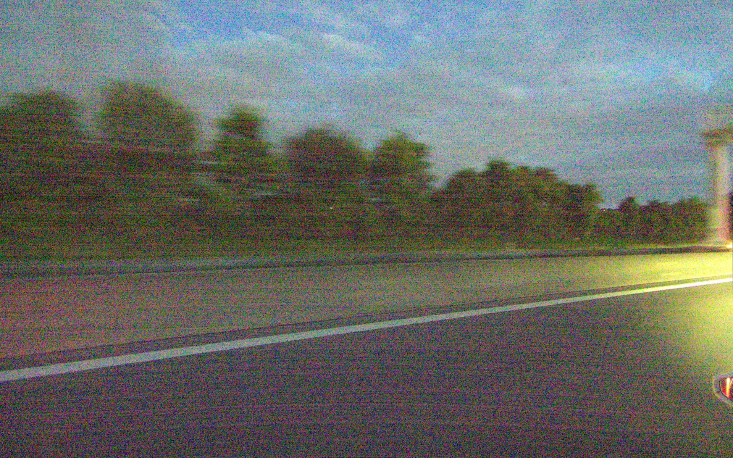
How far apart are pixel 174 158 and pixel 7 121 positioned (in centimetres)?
836

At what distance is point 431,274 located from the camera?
7.21 metres

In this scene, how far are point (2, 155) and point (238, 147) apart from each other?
41.8ft

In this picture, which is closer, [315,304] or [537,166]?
[315,304]

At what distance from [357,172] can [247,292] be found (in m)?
27.5

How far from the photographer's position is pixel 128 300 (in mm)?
4696

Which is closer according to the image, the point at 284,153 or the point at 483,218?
the point at 284,153

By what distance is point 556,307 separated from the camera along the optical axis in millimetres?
7164

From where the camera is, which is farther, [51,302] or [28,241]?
[28,241]

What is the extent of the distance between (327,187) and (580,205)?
121ft

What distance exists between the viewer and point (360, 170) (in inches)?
1257

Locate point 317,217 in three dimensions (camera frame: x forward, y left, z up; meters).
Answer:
(31.34, 4.34, 1.14)

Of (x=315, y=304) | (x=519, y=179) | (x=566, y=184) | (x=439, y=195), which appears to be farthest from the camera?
(x=566, y=184)

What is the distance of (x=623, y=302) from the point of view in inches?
308

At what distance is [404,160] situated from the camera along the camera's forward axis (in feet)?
111

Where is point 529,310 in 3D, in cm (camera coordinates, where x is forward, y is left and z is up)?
(683, -291, -138)

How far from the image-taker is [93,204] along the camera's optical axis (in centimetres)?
2493

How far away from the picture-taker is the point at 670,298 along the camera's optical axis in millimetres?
8467

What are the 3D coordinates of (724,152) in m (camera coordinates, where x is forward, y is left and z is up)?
(18.53, -17.48, 3.74)

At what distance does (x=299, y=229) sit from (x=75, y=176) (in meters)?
15.1

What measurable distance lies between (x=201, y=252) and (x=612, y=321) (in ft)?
83.1

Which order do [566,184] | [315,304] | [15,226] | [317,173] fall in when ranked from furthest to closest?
[566,184] > [317,173] > [15,226] > [315,304]

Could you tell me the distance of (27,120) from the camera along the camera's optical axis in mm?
22054
